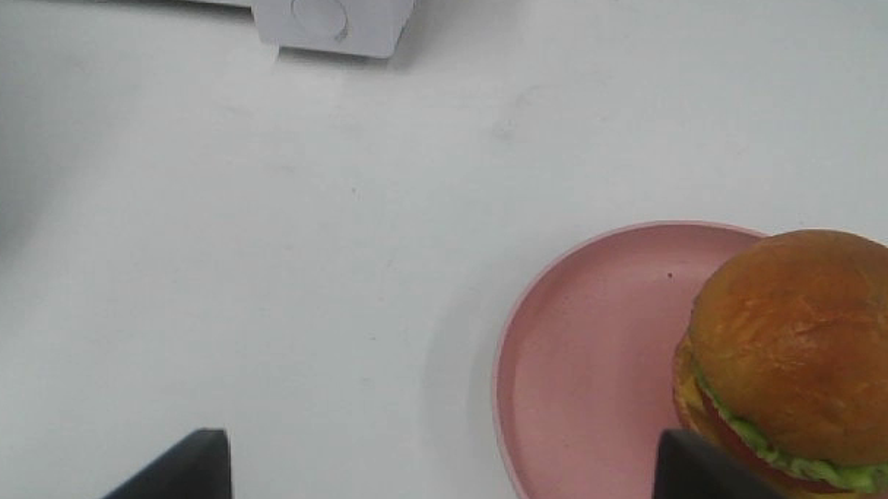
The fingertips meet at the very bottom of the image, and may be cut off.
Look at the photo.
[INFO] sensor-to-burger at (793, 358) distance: 279 mm.
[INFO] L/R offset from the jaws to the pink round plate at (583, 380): 75 mm to the right.
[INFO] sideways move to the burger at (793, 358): 135 mm to the right.
